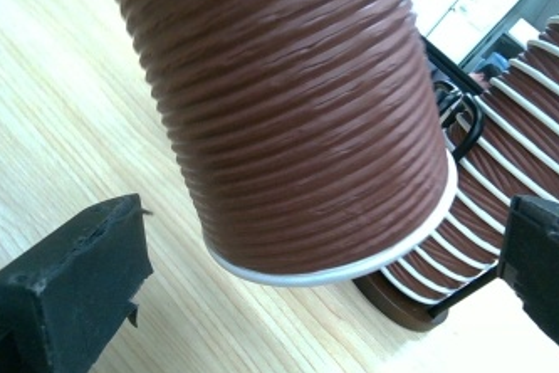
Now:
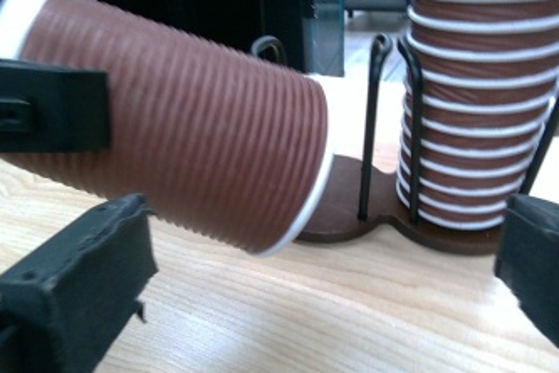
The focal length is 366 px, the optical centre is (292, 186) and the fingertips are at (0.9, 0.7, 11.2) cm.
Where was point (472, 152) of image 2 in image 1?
[467, 229]
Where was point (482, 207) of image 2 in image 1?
[431, 283]
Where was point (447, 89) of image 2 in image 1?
[488, 162]
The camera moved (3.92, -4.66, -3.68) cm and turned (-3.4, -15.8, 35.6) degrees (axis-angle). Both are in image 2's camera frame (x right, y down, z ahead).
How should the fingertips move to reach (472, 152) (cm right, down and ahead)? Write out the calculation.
In image 1: (467, 229)
Lens distortion: small
Without the rotation = (467, 229) rotated by (3.4, 15.8, -35.6) degrees = (591, 48)
Parallax in x = 591 - 472 = 119 px
Pixels from centre = 591 - 292 = 299 px
Depth = (focal length * move right - pixels from centre * move ahead) / parallax = (366 * 3.92 - 299 * (-3.68)) / 119 = (1434.72 - (-1100.32)) / 119 = 2535.04 / 119 = 21.3 cm
Right of the camera = (x - centre x) * depth / focal length = (472 - 292) * 21.3 / 366 = 10.5 cm
Down from the camera = (y - centre y) * depth / focal length = (152 - 186) * 21.3 / 366 = -2.0 cm
Offset = (right, down, depth) - fingertips = (10.5, -2.0, 21.3) - (0.9, 0.7, 11.2) = (9.6, -2.7, 10.1) cm
Would closing now pinch that exact spot? no
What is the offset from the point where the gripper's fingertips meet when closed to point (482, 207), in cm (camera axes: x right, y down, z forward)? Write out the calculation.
In image 1: (431, 283)
Lens distortion: small
Without the rotation = (431, 283) rotated by (3.4, 15.8, -35.6) degrees = (587, 127)
Parallax in x = 587 - 482 = 105 px
Pixels from centre = 587 - 292 = 295 px
Depth = (focal length * move right - pixels from centre * move ahead) / parallax = (366 * 3.92 - 295 * (-3.68)) / 105 = (1434.72 - (-1085.6)) / 105 = 2520.32 / 105 = 24.0 cm
Right of the camera = (x - centre x) * depth / focal length = (482 - 292) * 24.0 / 366 = 12.5 cm
Down from the camera = (y - centre y) * depth / focal length = (207 - 186) * 24.0 / 366 = 1.4 cm
Offset = (right, down, depth) - fingertips = (12.5, 1.4, 24.0) - (0.9, 0.7, 11.2) = (11.6, 0.7, 12.8) cm
Would closing now pinch that exact spot? no
